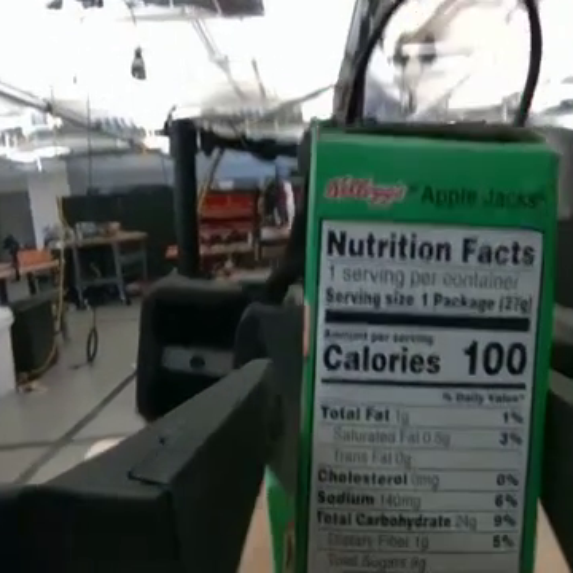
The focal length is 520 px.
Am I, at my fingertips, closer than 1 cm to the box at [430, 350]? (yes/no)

no

